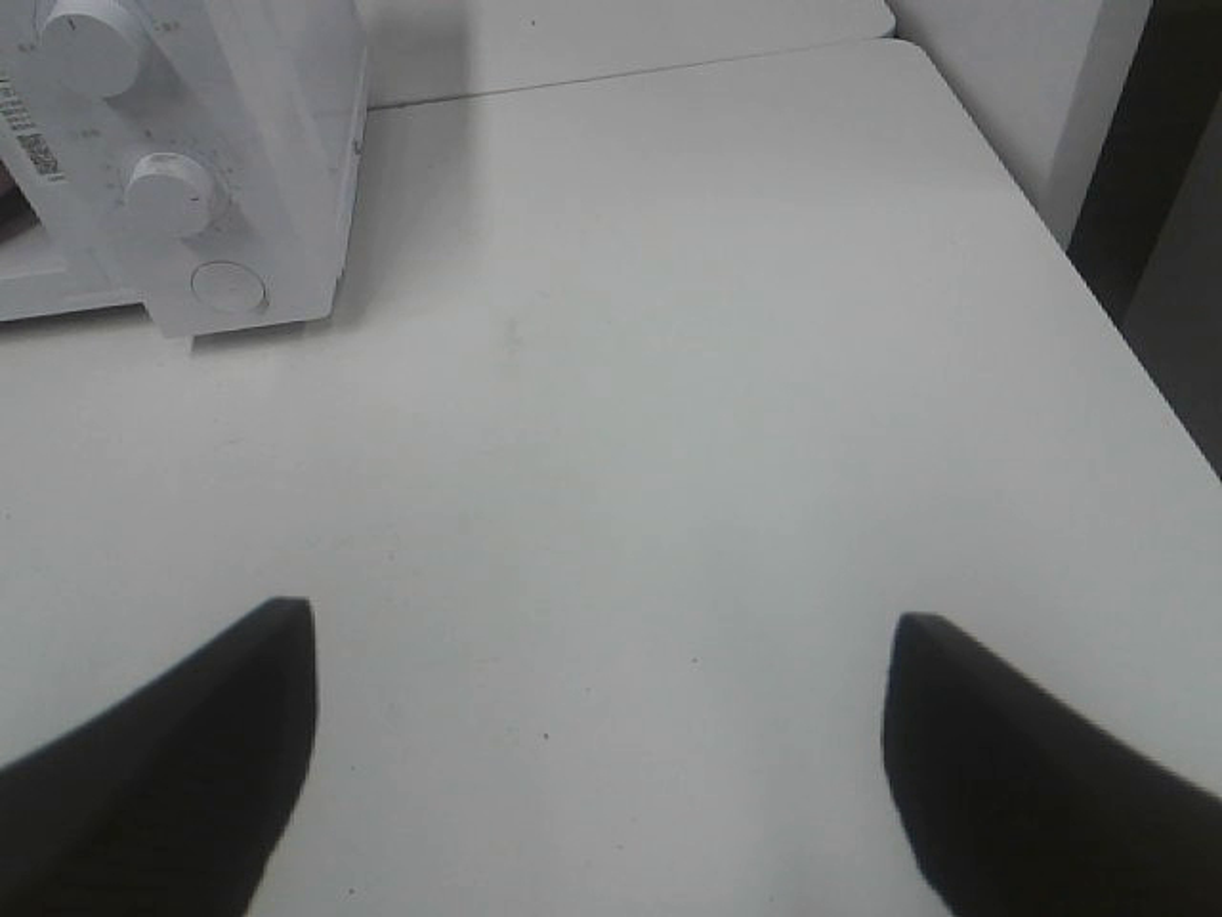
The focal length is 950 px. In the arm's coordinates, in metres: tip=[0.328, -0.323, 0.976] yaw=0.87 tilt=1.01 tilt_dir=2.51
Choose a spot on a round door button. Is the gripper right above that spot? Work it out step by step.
Round door button: pixel (96, 42)
Going straight down, the gripper lands: below the image
Error right in the image: about -0.212 m
Error up in the image: about 0.307 m
Image right, in the arm's axes = (cos(yaw), sin(yaw)) = (cos(0.87), sin(0.87)) = (0.645, 0.764)
Image up, in the arm's axes = (-sin(yaw), cos(yaw)) = (-0.764, 0.645)
Move = error right * image right + error up * image up = -0.212 * (0.645, 0.764) + 0.307 * (-0.764, 0.645) = (-0.371, 0.036) m
Target = tip + move = (0.328, -0.323) + (-0.371, 0.036) = (-0.043, -0.287) m
Distance to move = sqrt((-0.371)^2 + 0.036^2) = 0.373 m
Lined up (within 0.02 m)? 0.373 >= 0.02, so no
